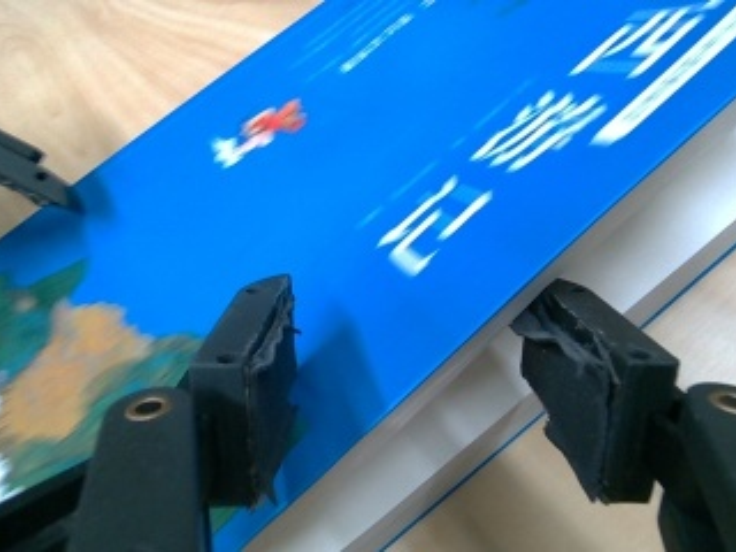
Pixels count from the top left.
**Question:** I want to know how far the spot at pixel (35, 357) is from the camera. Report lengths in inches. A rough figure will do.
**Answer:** Approximately 6 in

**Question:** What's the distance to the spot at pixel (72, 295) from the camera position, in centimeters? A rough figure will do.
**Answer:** Approximately 16 cm

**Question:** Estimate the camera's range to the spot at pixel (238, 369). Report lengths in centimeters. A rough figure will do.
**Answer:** Approximately 7 cm

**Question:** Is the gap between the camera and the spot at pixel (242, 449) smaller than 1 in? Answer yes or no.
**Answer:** No

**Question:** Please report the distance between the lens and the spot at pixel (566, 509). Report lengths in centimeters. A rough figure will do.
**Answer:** Approximately 12 cm

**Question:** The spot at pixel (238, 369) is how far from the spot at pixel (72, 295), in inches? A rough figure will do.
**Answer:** Approximately 5 in

